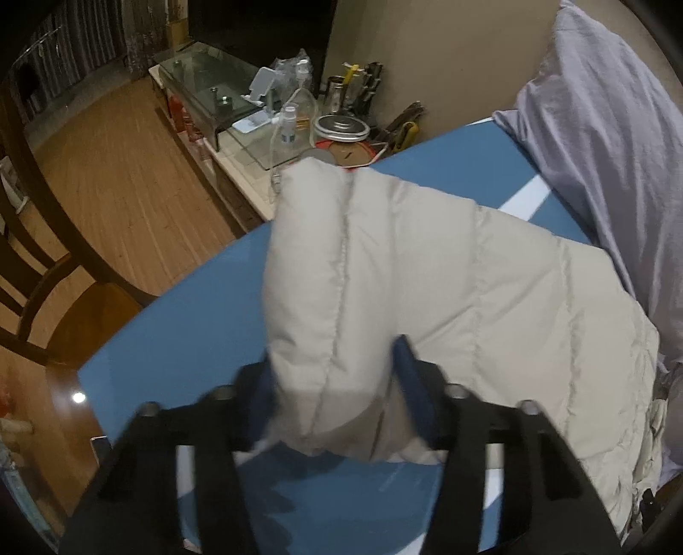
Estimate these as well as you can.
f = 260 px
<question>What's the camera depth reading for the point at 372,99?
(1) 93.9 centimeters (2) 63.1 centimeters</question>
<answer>(2) 63.1 centimeters</answer>
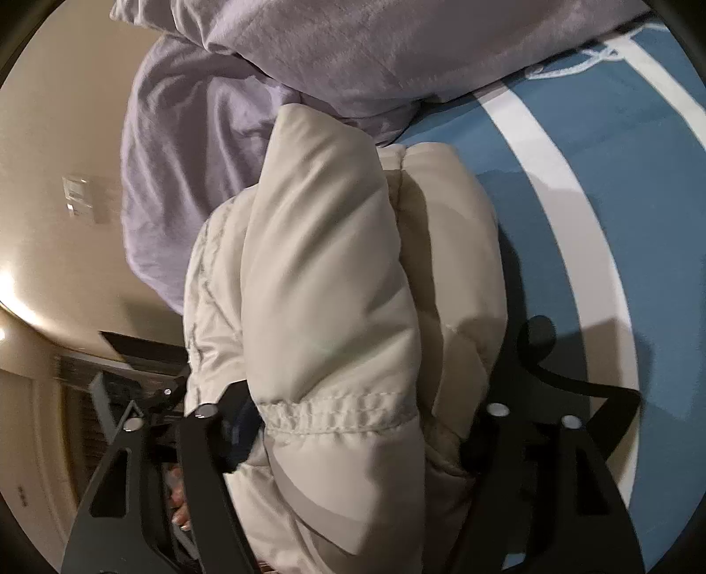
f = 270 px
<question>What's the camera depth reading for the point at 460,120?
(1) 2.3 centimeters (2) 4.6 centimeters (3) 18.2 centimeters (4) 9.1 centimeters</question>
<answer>(3) 18.2 centimeters</answer>
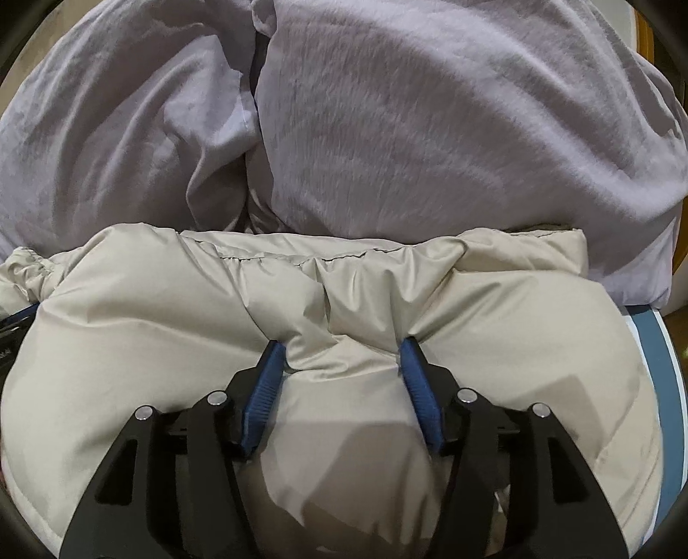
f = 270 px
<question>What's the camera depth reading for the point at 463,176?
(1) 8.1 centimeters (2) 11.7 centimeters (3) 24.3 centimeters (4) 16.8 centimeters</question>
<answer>(2) 11.7 centimeters</answer>
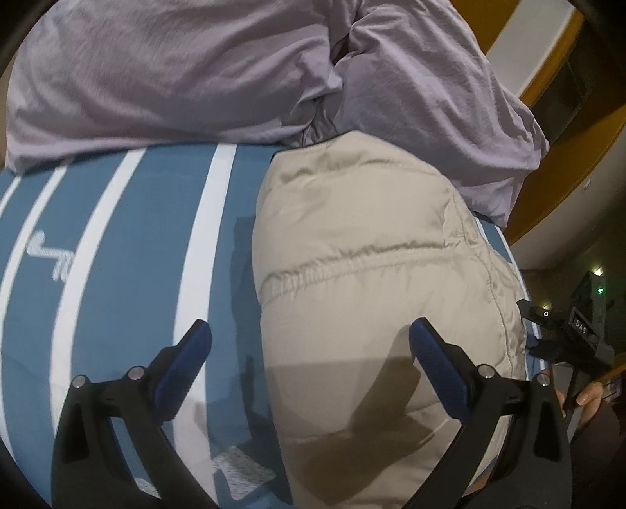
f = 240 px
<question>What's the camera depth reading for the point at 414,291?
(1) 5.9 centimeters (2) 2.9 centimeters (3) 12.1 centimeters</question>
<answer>(3) 12.1 centimeters</answer>
